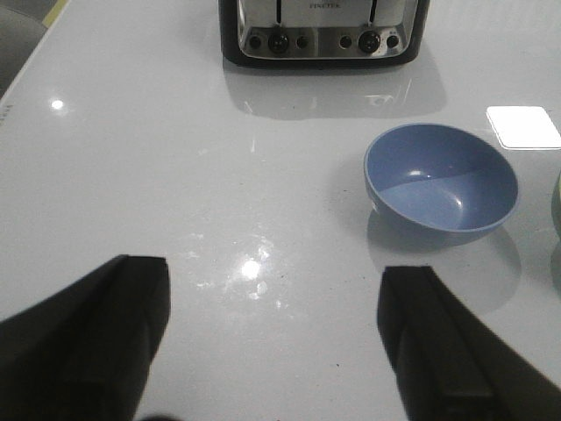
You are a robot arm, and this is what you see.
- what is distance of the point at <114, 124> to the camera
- Roughly 51.9 centimeters
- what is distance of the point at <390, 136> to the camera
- Roughly 42.7 centimeters
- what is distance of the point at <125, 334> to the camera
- Roughly 8.2 centimeters
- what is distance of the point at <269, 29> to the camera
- Roughly 54.5 centimeters
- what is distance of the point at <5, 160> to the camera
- Roughly 47.8 centimeters
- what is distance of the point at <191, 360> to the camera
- Roughly 33.2 centimeters
